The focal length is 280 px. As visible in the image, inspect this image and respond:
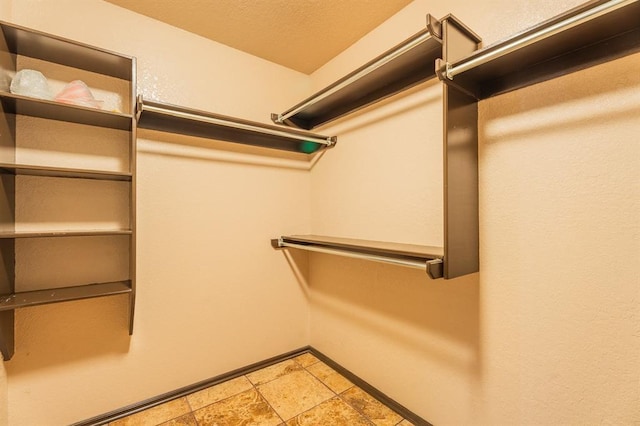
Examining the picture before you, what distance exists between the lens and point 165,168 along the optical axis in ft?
5.30

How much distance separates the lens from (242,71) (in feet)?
6.28

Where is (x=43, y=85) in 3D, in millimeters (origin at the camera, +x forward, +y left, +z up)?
(1206, 1191, 549)

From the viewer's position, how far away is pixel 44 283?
1.31m

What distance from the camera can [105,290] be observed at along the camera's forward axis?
1.29 meters

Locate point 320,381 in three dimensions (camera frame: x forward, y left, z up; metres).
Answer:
(1.76, 0.00, -1.06)

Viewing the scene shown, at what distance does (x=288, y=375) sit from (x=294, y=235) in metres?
0.93

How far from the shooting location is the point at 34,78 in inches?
46.6

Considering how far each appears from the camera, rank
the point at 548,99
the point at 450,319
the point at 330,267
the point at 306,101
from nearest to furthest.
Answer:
1. the point at 548,99
2. the point at 450,319
3. the point at 306,101
4. the point at 330,267

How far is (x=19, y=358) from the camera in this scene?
1.27m

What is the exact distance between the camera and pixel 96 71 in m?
1.43

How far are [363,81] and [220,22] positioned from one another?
92 cm

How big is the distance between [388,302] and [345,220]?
58cm

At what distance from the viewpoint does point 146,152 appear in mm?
1559

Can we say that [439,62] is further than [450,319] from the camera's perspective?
No

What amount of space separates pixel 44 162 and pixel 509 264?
2.10 metres

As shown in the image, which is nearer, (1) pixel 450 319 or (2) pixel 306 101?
(1) pixel 450 319

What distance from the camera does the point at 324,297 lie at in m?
2.03

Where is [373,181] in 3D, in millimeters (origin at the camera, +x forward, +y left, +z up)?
(1657, -317, 186)

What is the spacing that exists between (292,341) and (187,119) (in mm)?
1655

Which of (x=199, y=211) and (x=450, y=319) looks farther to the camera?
(x=199, y=211)

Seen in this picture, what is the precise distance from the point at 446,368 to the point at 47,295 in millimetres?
1805

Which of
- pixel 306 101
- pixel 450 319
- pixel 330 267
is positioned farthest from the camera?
pixel 330 267
